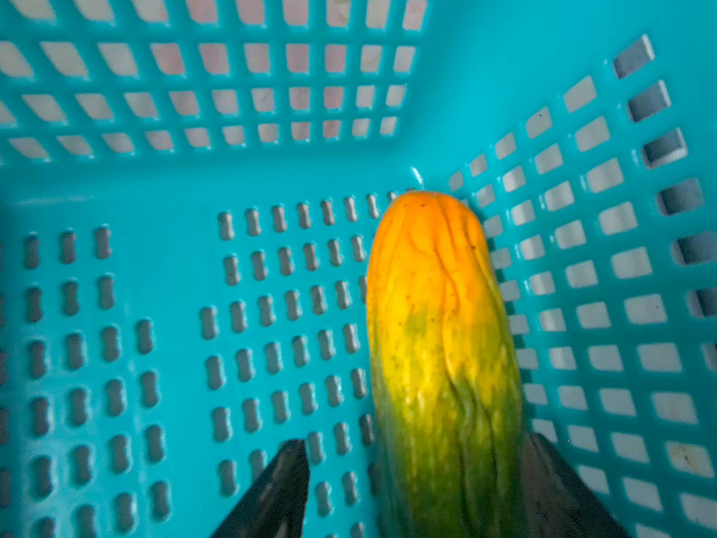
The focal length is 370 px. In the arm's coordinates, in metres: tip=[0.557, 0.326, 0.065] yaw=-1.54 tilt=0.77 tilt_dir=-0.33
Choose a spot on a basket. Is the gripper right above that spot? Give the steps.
Basket: at (175, 90)
Where the gripper would land: (405, 456)
Gap right in the picture ≈ -0.063 m
Gap up in the picture ≈ 0.089 m
Picture right, in the arm's axes = (cos(yaw), sin(yaw)) = (cos(-1.54), sin(-1.54)) = (0.031, -1.000)
Picture up, in the arm's axes = (-sin(yaw), cos(yaw)) = (1.000, 0.031)
Move = gap right × picture right + gap up × picture up = -0.063 × (0.031, -1.000) + 0.089 × (1.000, 0.031) = (0.087, 0.066) m
Goal = tip + move = (0.557, 0.326) + (0.087, 0.066) = (0.644, 0.392) m
Length of the move = √(0.087² + 0.066²) = 0.109 m
Lined up (within 0.02 m)? 0.109 ≥ 0.02, so no
